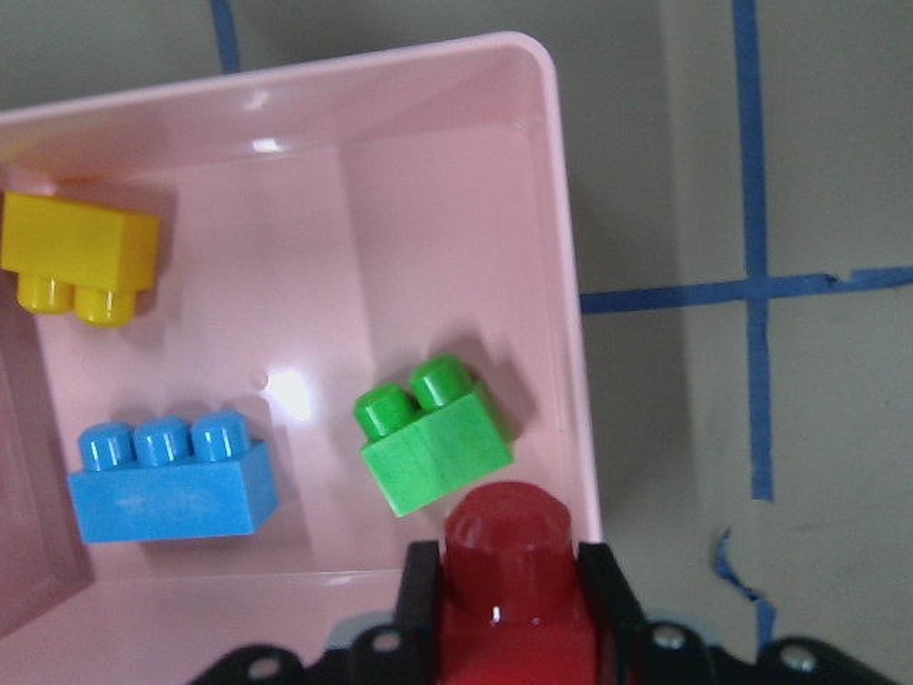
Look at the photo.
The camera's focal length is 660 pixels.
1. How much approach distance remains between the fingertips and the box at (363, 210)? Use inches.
Approximately 5.5 inches.
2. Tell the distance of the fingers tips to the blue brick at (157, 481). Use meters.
Approximately 0.196 meters.
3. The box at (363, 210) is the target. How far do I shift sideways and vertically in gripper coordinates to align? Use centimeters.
Left by 5.4 centimeters and up by 10.0 centimeters.
